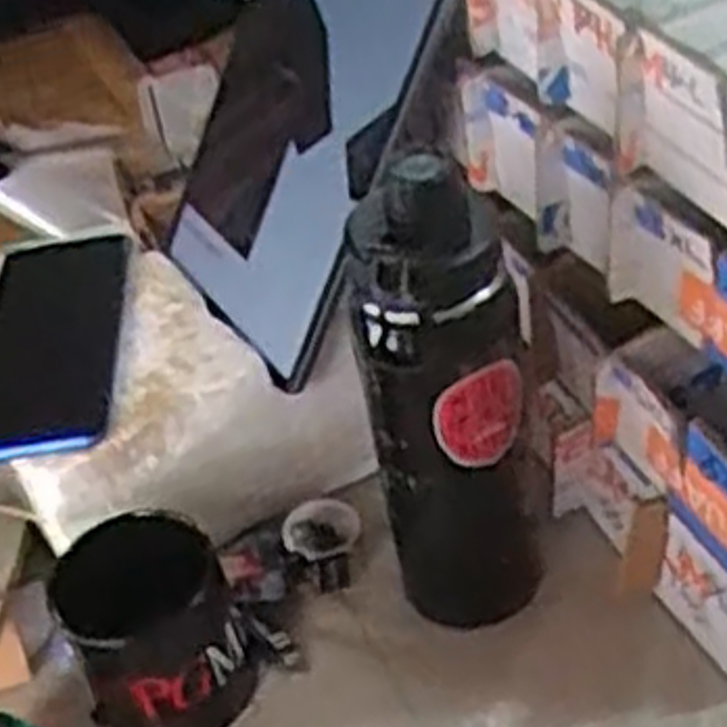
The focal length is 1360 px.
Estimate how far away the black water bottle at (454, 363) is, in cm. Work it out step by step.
Edges: (401, 155), (496, 624)
True span ≈ 23.5 cm
Span in pixels = √((496 − 401)² + (624 − 155)²) = 479 px
Depth = focal length × true span ÷ span in pixels = 1360 × 23.5 ÷ 479 = 66.7 cm
